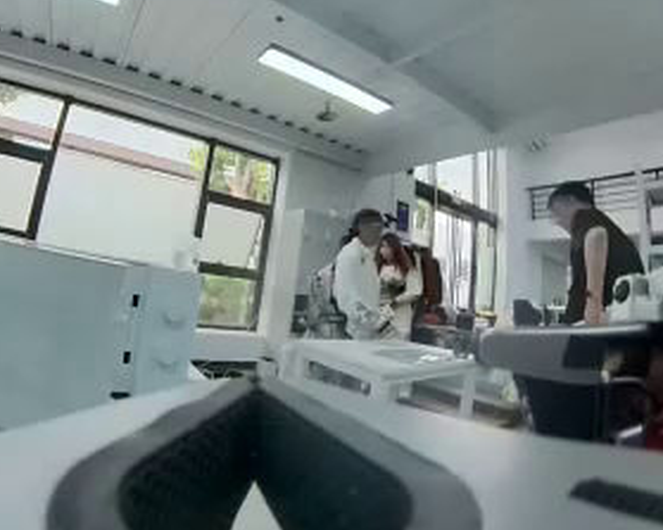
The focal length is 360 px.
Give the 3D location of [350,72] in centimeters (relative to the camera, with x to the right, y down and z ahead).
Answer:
(22.2, -169.3, 293.6)

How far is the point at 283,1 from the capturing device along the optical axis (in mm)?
1833

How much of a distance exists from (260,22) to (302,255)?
2330 mm

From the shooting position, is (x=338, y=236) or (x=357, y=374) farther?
(x=338, y=236)

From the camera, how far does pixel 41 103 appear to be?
8.374 feet

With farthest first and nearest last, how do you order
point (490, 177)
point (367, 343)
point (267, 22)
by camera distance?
point (490, 177) > point (267, 22) > point (367, 343)

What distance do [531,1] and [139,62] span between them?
3.28m

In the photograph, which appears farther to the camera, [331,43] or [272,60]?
[331,43]

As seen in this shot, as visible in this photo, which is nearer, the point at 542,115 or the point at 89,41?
the point at 89,41

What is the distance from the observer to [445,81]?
9.614 feet

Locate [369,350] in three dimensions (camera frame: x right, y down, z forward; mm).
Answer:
(189, 417, 1784)

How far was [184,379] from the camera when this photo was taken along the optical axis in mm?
601

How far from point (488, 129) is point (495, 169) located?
9.197 ft

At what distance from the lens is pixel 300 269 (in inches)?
150.54

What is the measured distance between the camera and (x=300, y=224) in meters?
3.83

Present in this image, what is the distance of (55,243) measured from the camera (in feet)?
9.15

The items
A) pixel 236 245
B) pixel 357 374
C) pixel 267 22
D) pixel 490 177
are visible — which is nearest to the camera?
pixel 357 374

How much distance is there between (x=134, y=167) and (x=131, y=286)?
11.026 feet

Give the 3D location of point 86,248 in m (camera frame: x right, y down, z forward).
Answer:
(-2.385, -0.103, 3.010)

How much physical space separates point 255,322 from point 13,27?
13.205ft

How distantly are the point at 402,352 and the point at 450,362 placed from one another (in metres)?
0.23

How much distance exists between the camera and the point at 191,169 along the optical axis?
145.13 inches

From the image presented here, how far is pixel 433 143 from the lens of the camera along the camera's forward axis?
413.6 cm
